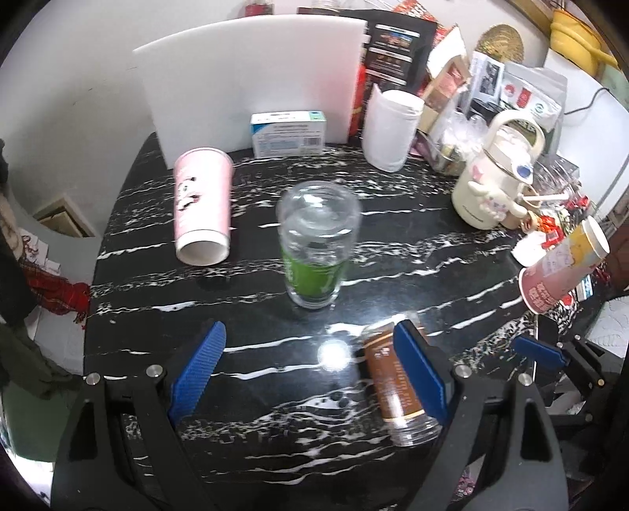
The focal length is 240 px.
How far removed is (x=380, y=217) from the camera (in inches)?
13.41

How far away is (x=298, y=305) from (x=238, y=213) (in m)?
0.16

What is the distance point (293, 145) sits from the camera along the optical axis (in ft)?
1.29

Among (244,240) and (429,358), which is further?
(244,240)

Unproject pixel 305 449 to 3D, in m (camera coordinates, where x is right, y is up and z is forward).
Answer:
(-0.005, -0.195, 0.178)

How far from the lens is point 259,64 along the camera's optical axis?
286 millimetres

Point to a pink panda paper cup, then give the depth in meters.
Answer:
(203, 204), 0.251 meters

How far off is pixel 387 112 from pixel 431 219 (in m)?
0.18

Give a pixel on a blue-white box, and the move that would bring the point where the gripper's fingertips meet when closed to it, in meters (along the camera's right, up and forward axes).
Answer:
(289,133), offset (-0.035, 0.233, 0.242)

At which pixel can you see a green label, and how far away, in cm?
[314,278], 19.6 cm

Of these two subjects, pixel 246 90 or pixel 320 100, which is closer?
pixel 246 90

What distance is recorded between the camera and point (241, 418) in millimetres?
194

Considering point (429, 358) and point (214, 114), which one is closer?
point (429, 358)

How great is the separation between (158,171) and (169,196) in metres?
0.10

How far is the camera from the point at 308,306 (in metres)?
0.26

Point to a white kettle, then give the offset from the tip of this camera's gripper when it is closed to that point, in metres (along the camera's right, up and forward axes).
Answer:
(495, 185), offset (0.258, 0.127, 0.124)

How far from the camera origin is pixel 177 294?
0.866ft

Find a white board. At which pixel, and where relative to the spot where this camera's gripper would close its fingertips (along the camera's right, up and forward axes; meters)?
(251, 74), offset (-0.093, 0.315, 0.168)

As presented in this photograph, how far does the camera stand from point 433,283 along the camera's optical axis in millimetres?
284

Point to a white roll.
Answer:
(391,129)

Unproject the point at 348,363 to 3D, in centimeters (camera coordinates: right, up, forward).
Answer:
(4.0, -11.6, 23.1)

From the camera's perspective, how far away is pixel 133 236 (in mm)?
308

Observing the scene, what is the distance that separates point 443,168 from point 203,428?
54.0 cm
